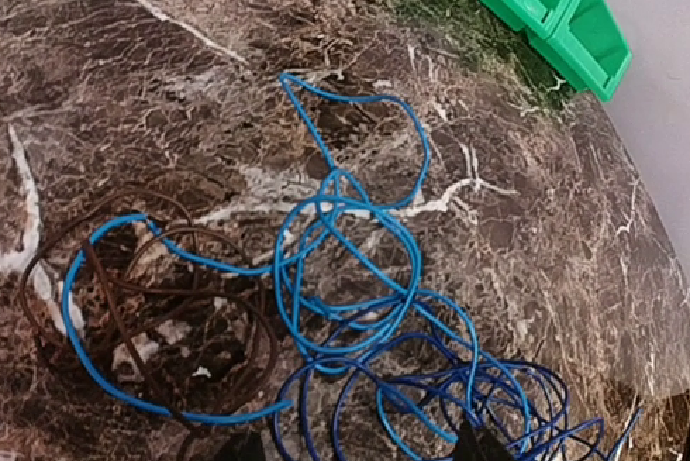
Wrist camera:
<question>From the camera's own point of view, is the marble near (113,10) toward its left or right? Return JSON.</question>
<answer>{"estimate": "left"}</answer>
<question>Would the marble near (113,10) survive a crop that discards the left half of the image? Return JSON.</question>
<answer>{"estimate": "no"}</answer>
